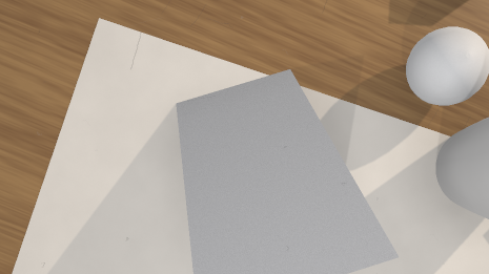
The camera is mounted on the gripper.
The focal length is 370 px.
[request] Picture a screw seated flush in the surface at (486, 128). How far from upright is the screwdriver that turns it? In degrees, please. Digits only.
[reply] 84
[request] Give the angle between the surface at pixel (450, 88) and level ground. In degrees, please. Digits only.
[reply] 50
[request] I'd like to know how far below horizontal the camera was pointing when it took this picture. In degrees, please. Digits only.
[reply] 85
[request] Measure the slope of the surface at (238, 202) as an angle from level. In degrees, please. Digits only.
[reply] 46
